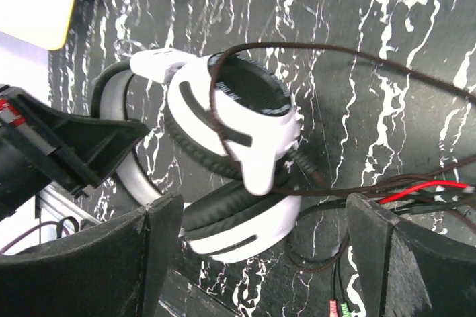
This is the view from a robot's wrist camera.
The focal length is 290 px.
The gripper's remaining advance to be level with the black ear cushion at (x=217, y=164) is 39 millimetres.
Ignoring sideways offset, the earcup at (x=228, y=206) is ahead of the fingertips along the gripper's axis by 22 millimetres.
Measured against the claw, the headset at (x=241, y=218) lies left.
